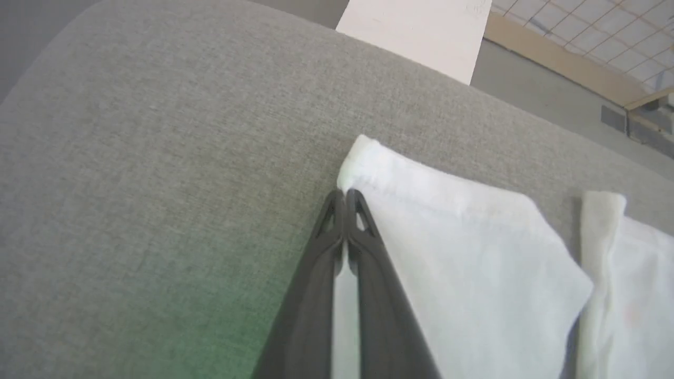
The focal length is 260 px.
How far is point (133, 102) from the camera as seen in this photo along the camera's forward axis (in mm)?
140

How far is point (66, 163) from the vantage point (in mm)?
118

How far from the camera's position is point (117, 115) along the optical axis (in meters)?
0.136

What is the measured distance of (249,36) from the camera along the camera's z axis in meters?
0.148

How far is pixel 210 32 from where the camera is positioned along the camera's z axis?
14.5 centimetres

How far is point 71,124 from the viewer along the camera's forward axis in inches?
4.82
